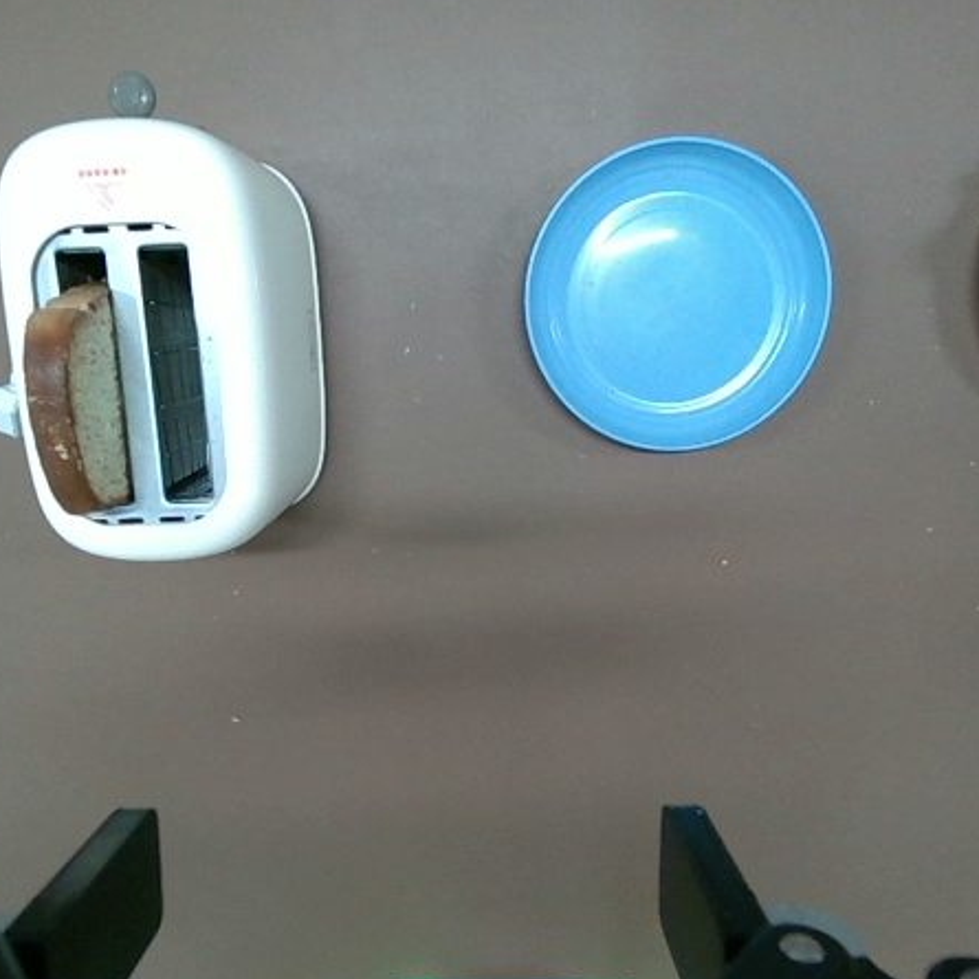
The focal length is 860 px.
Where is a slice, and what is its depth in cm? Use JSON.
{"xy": [71, 337], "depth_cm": 37.8}
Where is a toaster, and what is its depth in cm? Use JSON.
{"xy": [135, 205], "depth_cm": 40.6}
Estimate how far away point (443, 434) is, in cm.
59.1
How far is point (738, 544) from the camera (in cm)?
60.6
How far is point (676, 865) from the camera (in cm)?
13.7
